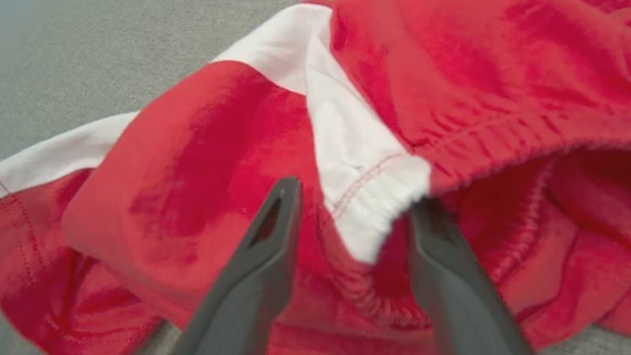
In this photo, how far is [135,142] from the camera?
0.14 m

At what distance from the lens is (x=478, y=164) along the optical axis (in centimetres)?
8.7

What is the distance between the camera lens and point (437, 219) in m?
0.09

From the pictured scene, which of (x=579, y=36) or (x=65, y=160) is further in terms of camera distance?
(x=65, y=160)

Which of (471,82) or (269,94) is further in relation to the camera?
(269,94)

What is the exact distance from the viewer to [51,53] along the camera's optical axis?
1.150 ft

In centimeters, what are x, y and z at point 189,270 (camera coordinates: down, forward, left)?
(2.7, 12.4, 3.6)

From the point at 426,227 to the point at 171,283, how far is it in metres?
0.07

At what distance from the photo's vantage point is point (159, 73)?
26.8 cm

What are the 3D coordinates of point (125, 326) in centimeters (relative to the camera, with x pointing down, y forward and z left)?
(6.2, 18.0, 7.8)

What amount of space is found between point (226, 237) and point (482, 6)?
10.4 centimetres

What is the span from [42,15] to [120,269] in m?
0.40

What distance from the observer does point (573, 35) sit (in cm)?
10.9

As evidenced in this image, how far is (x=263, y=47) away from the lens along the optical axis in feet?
0.52

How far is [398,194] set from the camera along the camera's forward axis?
8.8 centimetres

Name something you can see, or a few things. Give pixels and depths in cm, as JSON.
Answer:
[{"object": "elastic waistband", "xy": [370, 199], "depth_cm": 9.1}]

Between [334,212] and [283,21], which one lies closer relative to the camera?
[334,212]

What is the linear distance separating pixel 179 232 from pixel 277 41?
80 millimetres
